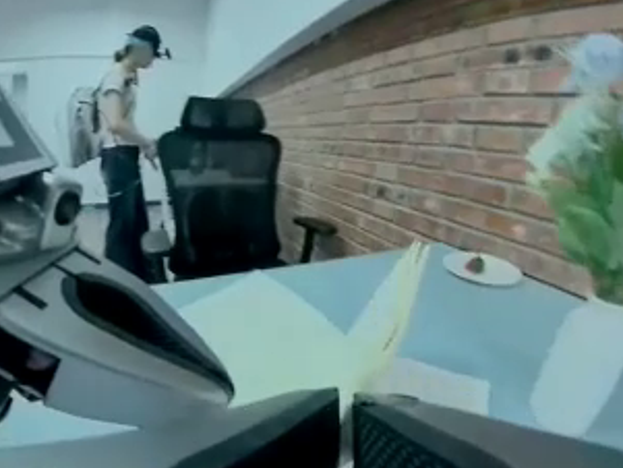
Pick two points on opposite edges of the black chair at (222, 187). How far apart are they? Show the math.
Actual span ≈ 42.9 cm
Edges: (169, 188), (277, 186)
Span in the image = √((277 - 169)² + (188 - 186)²) = 108 px
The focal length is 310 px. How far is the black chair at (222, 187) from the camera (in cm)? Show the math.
Depth = focal length × actual span / span in the image = 310 × 42.9 / 108 = 123.1 cm
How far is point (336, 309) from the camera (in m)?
0.41
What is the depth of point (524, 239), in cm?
56.6
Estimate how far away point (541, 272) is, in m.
0.54
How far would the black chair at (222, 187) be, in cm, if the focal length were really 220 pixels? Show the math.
Depth = focal length × actual span / span in the image = 220 × 42.9 / 108 = 87.4 cm
